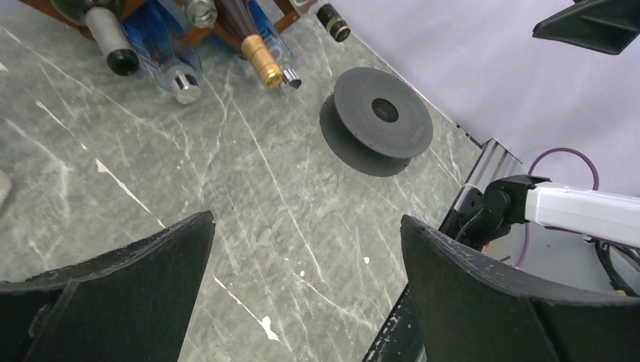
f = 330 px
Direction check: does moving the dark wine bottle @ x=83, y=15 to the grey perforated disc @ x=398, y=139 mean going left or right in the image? Right.
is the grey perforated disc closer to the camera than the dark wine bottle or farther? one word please Farther.
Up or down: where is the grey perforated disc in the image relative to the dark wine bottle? Down.
